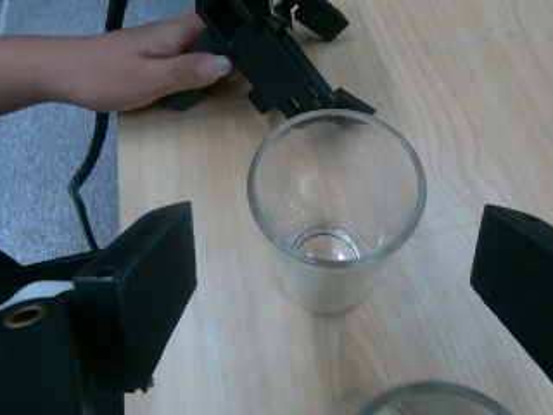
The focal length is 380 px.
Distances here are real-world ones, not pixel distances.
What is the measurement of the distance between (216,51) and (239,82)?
0.066 meters

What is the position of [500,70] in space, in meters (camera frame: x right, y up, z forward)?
(0.176, 0.108, 0.284)

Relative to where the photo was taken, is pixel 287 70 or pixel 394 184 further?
pixel 287 70

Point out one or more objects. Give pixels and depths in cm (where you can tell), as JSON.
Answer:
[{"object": "upright clear glass", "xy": [337, 208]}, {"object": "wooden worktop", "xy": [538, 104], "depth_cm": 26.7}]

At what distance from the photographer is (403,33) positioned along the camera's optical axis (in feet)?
1.014

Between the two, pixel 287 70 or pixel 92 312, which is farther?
pixel 287 70

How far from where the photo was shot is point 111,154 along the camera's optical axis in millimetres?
1048

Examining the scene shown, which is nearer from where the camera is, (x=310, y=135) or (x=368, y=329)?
(x=310, y=135)

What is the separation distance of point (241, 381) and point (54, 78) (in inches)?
8.93

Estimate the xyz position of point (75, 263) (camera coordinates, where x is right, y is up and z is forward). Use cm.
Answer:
(-20.8, -5.8, 39.9)

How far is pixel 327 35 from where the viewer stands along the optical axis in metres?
0.302

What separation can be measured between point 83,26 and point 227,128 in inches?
50.72

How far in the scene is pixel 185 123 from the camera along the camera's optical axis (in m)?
0.288

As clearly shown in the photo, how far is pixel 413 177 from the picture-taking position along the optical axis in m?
0.133

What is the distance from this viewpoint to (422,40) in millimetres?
304

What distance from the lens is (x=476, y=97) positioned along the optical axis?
0.275 metres

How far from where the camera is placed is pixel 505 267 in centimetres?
8.5

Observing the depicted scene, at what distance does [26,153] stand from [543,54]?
3.937 feet
